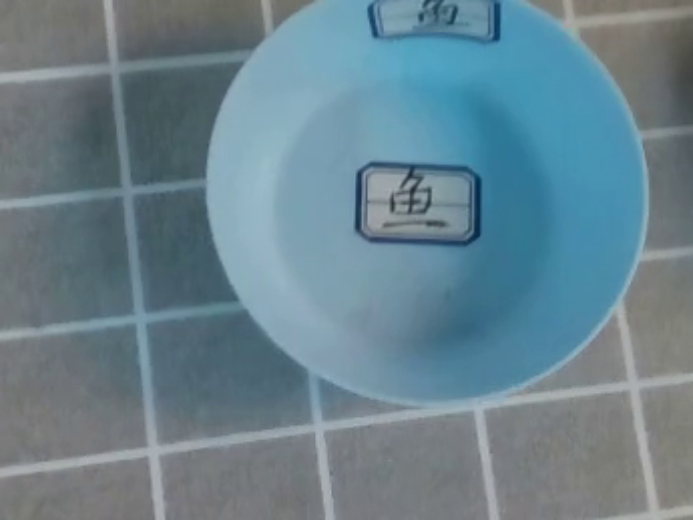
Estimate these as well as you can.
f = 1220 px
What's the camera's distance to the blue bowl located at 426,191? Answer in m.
about 0.397 m
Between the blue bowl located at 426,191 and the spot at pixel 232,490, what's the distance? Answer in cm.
about 11.2 cm
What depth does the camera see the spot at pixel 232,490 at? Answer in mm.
about 377 mm
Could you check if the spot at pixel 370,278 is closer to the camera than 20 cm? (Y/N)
N
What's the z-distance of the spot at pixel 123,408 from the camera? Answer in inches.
about 14.9 in
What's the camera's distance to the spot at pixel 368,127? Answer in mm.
about 397 mm
